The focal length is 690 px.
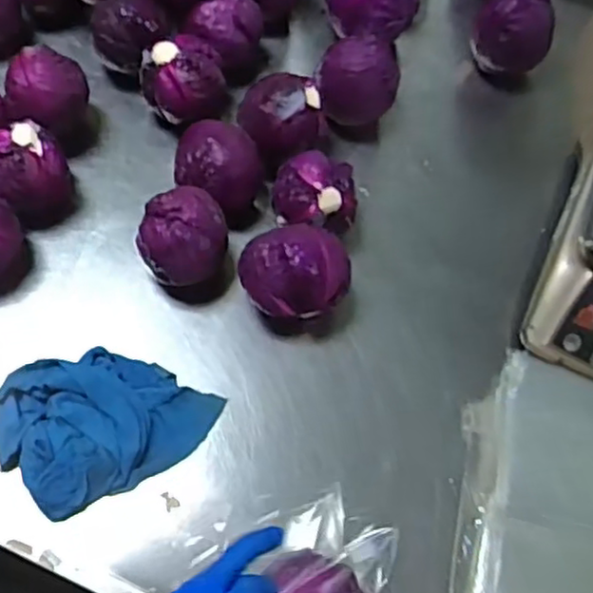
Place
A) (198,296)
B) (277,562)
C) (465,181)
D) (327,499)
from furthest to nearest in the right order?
(465,181)
(198,296)
(327,499)
(277,562)

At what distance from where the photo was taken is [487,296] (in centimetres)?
80.1

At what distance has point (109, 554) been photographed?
637 millimetres

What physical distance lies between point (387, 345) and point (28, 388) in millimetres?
394

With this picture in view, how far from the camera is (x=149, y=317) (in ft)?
2.573

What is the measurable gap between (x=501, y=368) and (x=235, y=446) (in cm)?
29.6

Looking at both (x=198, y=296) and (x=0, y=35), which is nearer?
(x=198, y=296)

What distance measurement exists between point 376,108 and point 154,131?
27.1 centimetres

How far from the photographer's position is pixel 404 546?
0.676 m

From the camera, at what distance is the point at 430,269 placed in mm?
820

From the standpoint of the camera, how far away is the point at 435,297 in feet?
2.639

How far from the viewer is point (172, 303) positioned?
0.786 m

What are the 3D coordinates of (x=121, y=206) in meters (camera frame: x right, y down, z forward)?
(-0.217, -0.104, 0.835)

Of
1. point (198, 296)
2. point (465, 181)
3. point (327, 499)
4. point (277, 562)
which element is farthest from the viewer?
point (465, 181)

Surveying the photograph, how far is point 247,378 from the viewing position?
29.54 inches

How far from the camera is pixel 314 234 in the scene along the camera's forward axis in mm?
723

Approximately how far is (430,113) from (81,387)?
0.519 metres

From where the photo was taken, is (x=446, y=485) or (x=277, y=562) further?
(x=446, y=485)

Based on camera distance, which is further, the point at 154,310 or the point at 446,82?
the point at 446,82

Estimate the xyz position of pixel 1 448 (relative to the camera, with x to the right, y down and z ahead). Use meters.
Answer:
(-0.312, 0.161, 0.680)

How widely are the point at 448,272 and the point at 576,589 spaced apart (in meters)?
0.357

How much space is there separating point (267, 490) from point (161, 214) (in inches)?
12.16

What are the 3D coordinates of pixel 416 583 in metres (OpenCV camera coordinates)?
(0.116, 0.286, 0.664)
